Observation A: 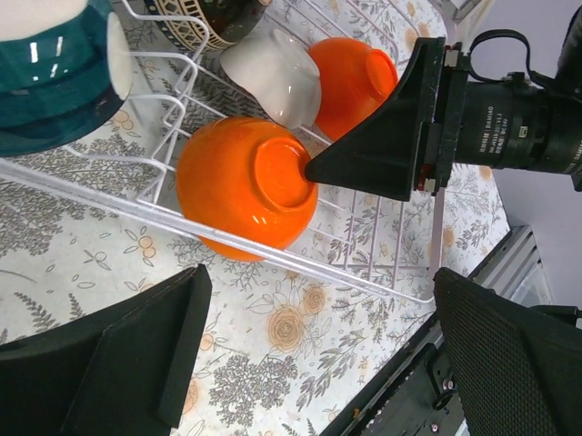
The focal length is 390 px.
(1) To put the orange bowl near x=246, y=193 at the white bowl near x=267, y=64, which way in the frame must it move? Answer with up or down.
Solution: up
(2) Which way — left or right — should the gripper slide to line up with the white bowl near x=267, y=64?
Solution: left
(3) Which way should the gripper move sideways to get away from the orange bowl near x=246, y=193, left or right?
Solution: right
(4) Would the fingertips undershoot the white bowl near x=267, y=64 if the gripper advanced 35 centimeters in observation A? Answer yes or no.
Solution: no
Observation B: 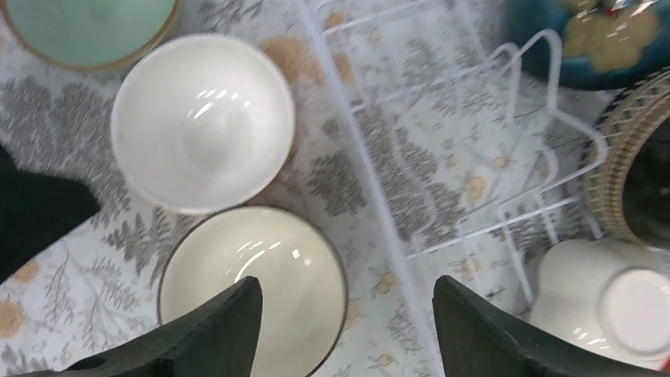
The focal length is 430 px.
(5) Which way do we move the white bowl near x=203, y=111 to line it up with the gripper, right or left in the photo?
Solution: right
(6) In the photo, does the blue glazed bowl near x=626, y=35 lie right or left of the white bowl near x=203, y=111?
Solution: right
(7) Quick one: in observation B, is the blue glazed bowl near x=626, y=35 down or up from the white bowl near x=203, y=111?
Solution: up
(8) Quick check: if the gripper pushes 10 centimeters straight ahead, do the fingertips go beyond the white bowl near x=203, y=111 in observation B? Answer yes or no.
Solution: no
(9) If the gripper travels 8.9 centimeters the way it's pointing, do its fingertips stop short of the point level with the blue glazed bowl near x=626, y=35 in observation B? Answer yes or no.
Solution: yes
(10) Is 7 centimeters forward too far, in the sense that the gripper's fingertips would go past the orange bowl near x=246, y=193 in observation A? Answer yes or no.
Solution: no
